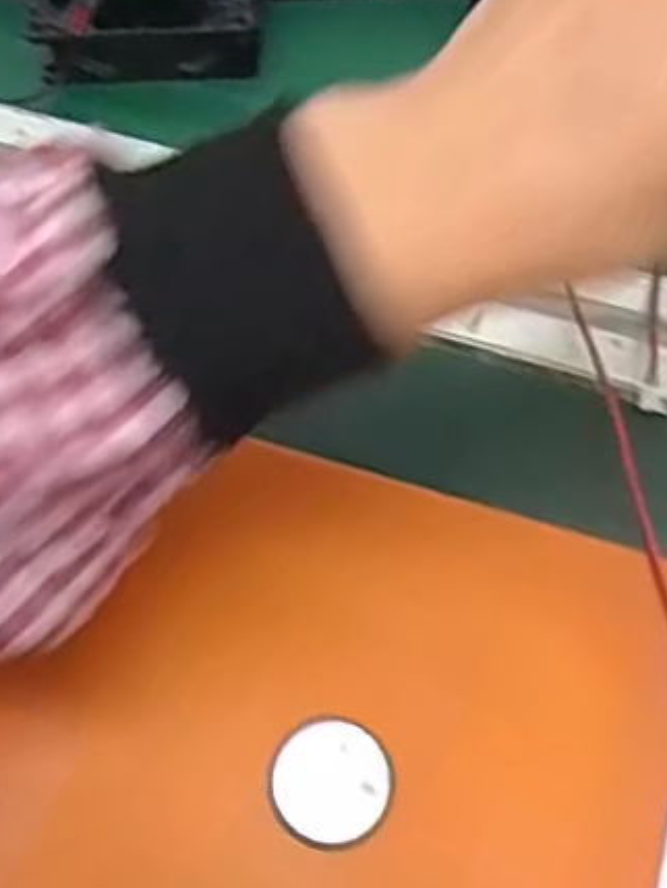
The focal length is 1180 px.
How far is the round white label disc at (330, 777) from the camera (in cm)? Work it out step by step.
Edge pixels: (330, 718), (330, 851)
Real span ≈ 3.3 cm
Span in pixels = 851 − 718 = 133 px
Distance = focal length × real span / span in pixels = 1180 × 3.3 / 133 = 29.3 cm
